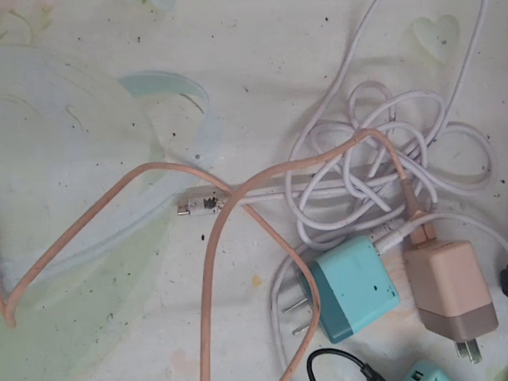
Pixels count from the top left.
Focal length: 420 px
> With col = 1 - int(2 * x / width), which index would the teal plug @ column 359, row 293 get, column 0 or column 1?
Column 0
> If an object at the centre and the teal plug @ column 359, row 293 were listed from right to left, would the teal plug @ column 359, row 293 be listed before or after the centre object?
Before
